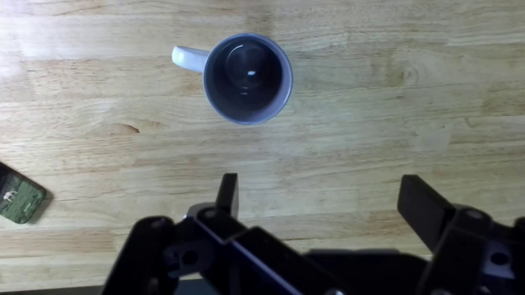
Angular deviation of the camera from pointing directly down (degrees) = 22
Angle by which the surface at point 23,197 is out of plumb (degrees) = 88
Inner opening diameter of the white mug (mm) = 77
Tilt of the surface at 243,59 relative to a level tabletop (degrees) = 2
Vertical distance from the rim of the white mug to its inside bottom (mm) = 125
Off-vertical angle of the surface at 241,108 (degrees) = 2
